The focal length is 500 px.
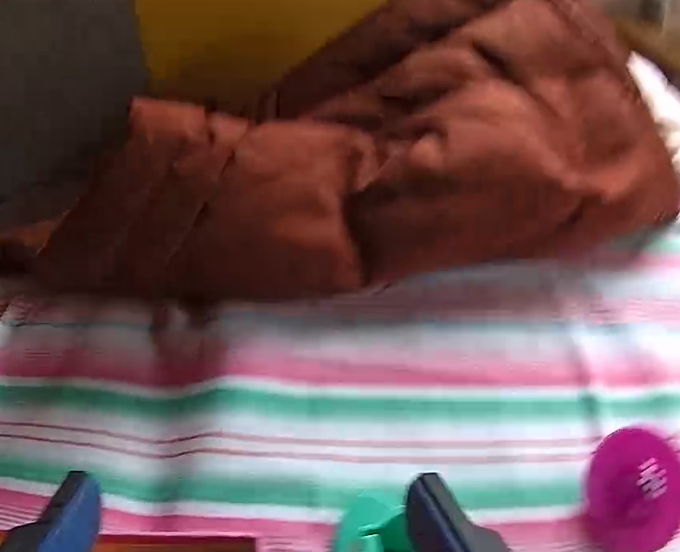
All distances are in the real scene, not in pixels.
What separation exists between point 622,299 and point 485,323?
0.350 feet

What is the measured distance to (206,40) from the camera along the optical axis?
69.1cm

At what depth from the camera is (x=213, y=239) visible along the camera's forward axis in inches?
9.82

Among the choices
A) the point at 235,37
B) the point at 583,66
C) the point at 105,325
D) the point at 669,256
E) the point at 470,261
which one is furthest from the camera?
the point at 235,37

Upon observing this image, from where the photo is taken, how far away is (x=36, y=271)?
28.0 centimetres

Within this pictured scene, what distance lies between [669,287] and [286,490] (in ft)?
0.965

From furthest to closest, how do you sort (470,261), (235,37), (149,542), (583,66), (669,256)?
1. (235,37)
2. (583,66)
3. (669,256)
4. (470,261)
5. (149,542)

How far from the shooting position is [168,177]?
0.754ft

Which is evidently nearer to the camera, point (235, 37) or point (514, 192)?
point (514, 192)

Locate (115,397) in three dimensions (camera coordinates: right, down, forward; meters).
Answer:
(-0.116, 0.062, 0.232)

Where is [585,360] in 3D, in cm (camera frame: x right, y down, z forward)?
(14.1, 4.2, 25.2)

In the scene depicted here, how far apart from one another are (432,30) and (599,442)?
1.269 ft

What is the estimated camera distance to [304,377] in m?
0.238

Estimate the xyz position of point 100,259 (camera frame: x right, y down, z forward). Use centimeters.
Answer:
(-13.5, -1.2, 25.8)

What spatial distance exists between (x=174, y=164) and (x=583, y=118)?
0.979 feet

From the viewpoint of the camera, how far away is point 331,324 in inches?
10.41

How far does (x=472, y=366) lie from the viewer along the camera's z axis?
0.249m

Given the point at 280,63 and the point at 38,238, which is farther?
the point at 280,63

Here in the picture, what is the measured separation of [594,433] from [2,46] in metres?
0.931

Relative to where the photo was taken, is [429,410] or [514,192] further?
[514,192]

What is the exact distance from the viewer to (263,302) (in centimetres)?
27.3

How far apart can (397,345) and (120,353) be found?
0.152 m

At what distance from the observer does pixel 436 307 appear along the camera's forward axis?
0.278 meters
